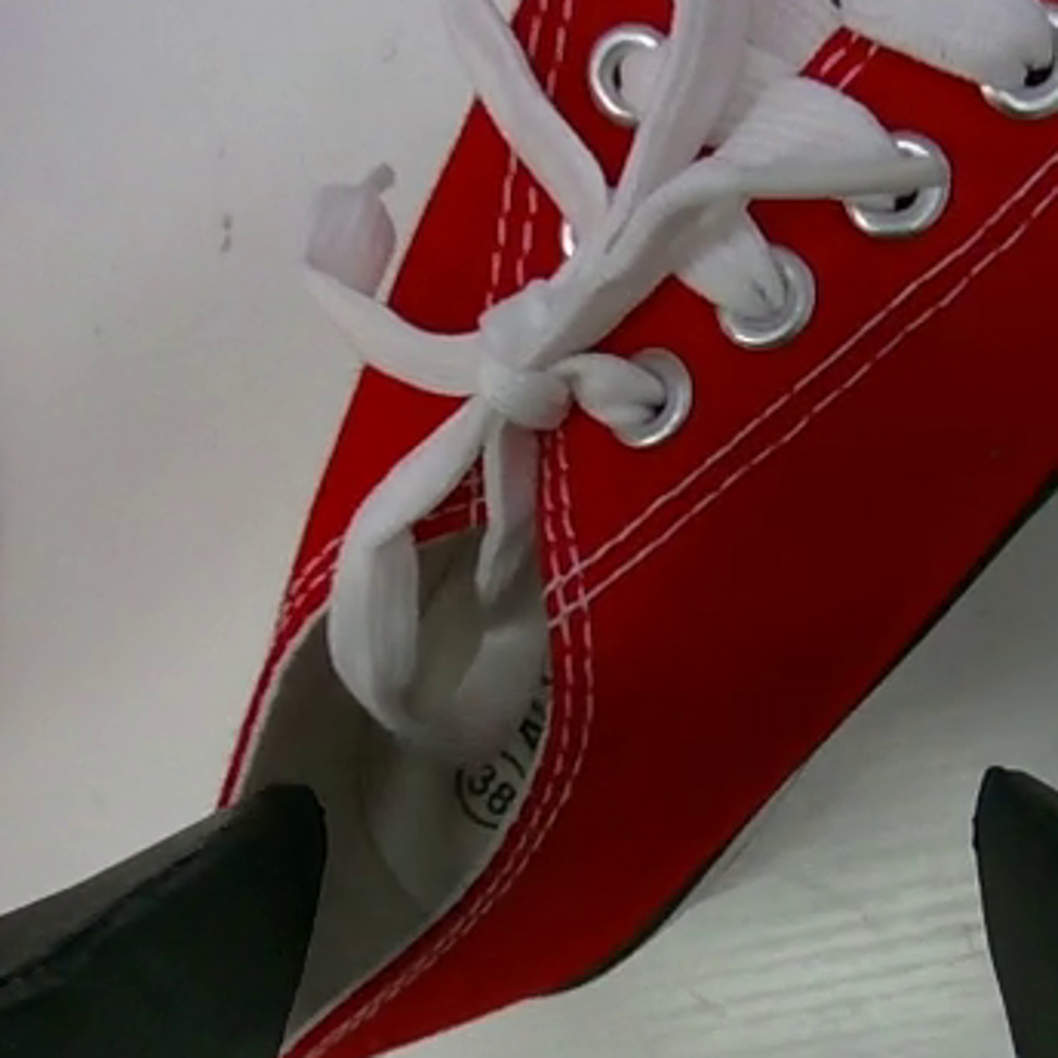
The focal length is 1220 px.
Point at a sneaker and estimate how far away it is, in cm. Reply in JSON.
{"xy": [838, 367], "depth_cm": 11.6}
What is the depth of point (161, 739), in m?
0.241
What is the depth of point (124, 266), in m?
0.215
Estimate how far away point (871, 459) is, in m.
0.122
